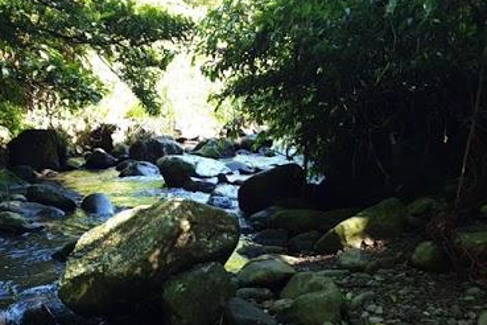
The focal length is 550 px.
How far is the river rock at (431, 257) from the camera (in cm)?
456.2
